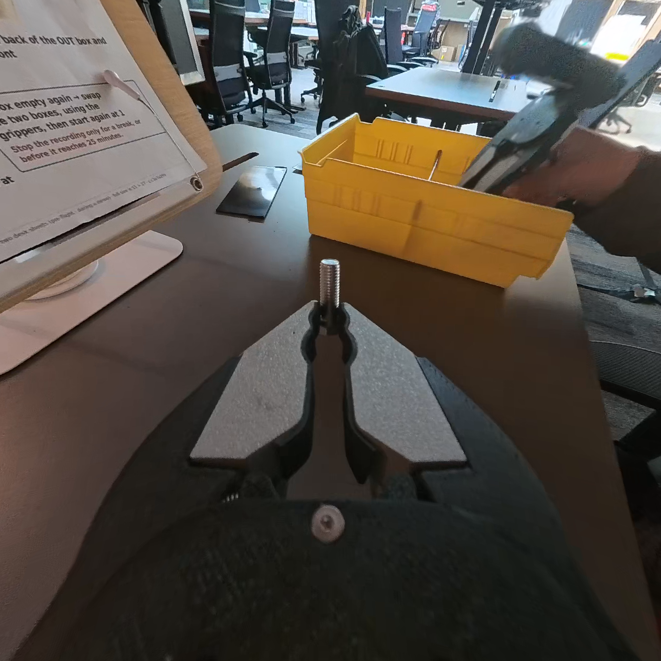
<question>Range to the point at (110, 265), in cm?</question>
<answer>30.9 centimeters.</answer>
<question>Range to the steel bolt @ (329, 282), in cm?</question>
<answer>13.1 centimeters.</answer>
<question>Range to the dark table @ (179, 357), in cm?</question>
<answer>24.1 centimeters.</answer>
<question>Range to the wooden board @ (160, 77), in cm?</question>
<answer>25.8 centimeters.</answer>
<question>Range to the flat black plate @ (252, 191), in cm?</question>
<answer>45.8 centimeters.</answer>
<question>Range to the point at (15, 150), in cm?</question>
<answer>17.7 centimeters.</answer>
